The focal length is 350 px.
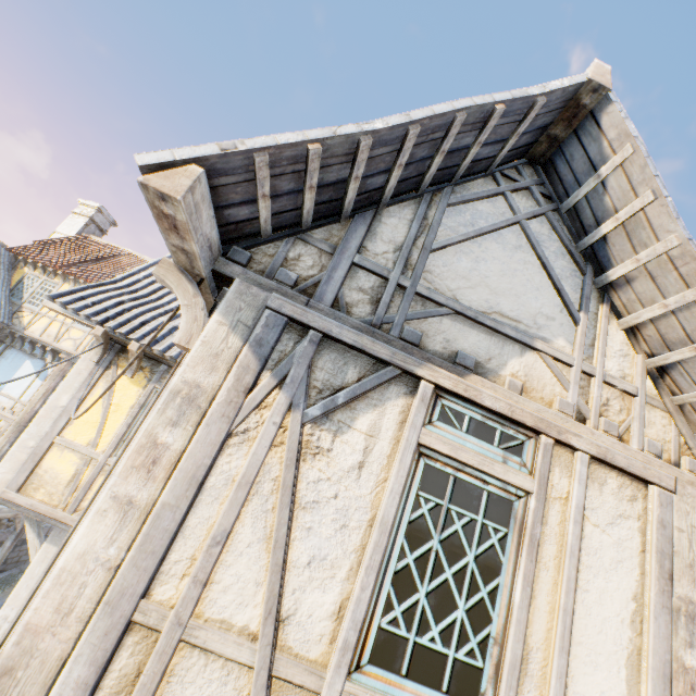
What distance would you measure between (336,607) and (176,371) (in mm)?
1826

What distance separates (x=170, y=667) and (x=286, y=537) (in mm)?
797

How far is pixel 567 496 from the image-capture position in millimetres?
2523

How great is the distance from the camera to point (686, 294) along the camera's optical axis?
2.77 meters

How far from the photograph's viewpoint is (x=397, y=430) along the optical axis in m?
2.42

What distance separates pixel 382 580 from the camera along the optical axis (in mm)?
2102

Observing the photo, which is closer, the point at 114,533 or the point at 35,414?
the point at 114,533

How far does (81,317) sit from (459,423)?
22.1 ft

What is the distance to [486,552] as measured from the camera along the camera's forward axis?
7.48ft

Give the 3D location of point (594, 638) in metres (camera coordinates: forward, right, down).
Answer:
(2.25, 1.59, 1.88)

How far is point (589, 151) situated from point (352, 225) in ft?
7.78

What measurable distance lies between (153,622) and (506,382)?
278 centimetres

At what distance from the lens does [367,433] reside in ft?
7.78

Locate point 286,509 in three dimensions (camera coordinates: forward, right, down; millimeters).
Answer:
(2092, -369, 971)

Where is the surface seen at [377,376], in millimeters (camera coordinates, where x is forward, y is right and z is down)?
(2488, 214, 206)

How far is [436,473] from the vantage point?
2.38 meters

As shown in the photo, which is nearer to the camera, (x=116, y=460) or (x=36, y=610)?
(x=36, y=610)

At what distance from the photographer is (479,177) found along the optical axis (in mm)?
3537

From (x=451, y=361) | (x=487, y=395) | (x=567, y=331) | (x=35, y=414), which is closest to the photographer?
(x=487, y=395)

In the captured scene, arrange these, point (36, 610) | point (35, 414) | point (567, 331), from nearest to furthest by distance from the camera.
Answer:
1. point (36, 610)
2. point (567, 331)
3. point (35, 414)

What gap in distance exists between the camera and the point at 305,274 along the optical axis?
2795 millimetres

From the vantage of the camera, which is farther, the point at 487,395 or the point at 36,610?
the point at 487,395

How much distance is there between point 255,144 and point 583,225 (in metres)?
3.22
